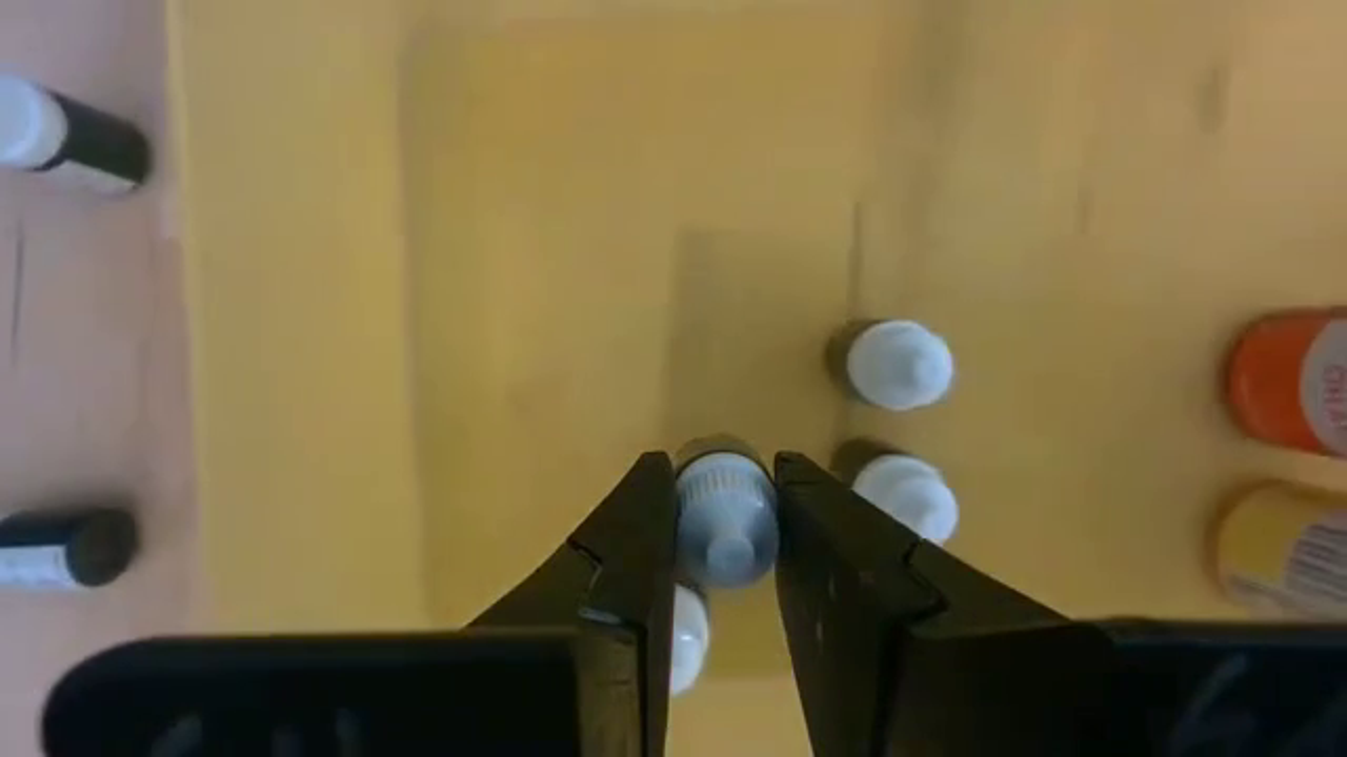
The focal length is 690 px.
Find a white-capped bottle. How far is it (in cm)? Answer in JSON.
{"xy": [68, 144], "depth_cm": 14.9}
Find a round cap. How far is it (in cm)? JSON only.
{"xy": [899, 360], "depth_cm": 12.6}
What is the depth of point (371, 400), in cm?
17.2
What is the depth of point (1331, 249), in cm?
16.6
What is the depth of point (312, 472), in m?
0.173
